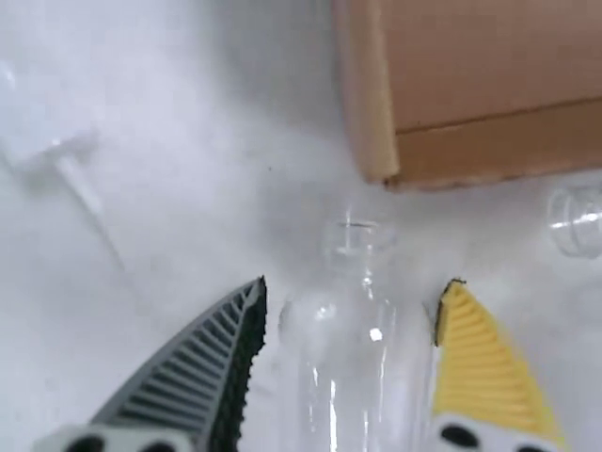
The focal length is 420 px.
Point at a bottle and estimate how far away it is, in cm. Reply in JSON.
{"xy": [340, 338], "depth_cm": 13.4}
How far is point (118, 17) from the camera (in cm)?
11.4
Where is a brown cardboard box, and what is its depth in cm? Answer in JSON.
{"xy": [467, 91], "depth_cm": 11.6}
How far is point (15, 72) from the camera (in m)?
0.120
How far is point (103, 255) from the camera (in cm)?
13.6
